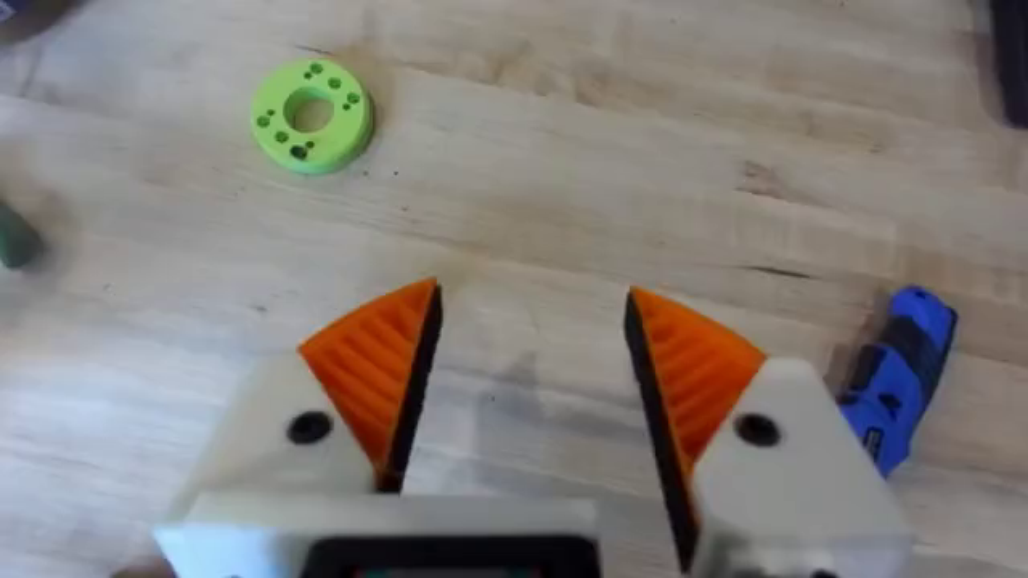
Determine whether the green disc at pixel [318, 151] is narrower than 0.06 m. No
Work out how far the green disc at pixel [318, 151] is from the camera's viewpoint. Looks like 0.437 m.
